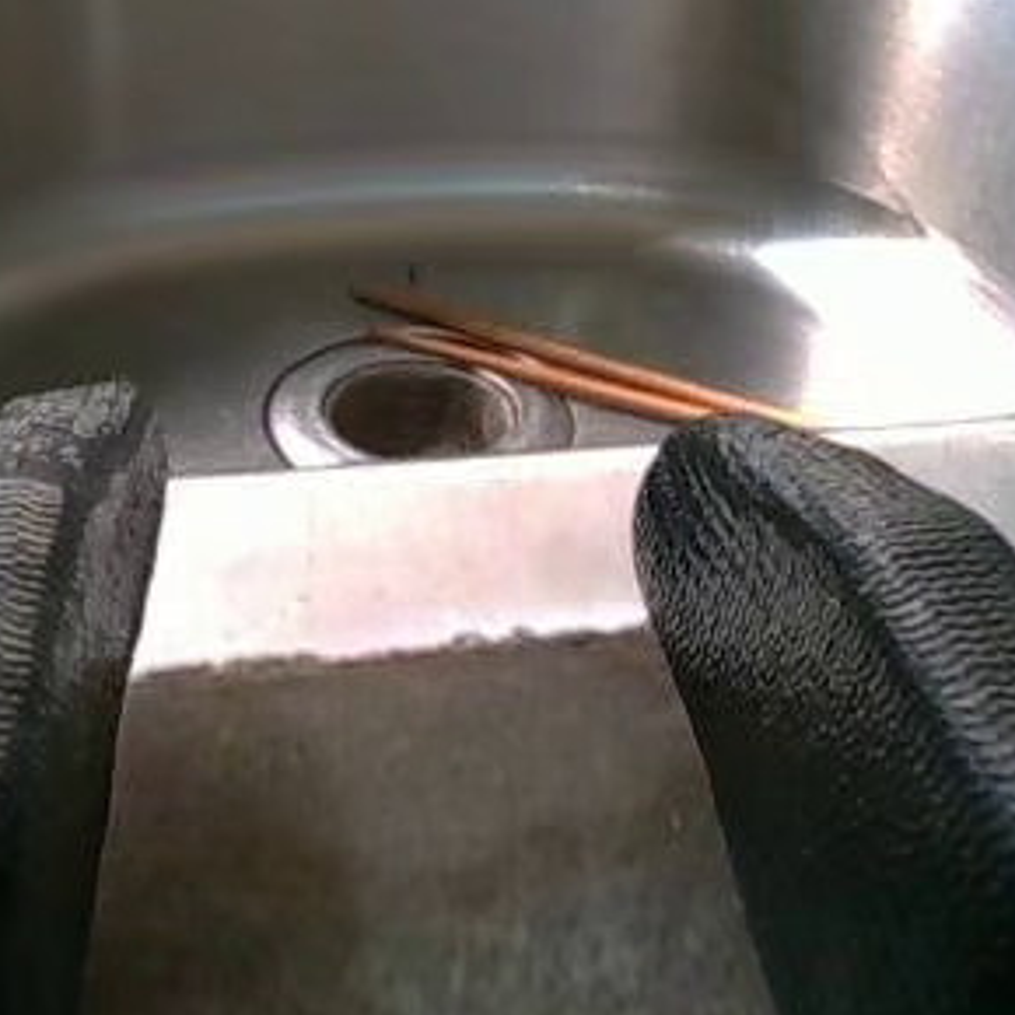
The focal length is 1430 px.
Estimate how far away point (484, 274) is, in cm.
55.8
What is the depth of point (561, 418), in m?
0.49
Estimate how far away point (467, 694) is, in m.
0.10
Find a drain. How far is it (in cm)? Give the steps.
Pixel: (362, 400)
Edges: (266, 410), (542, 391)
Apparent size = √((542 - 266)² + (410 - 391)²) = 277 px
Real size ≈ 9.7 cm
Depth = focal length · real size / apparent size = 1430 · 9.7 / 277 = 50.1 cm
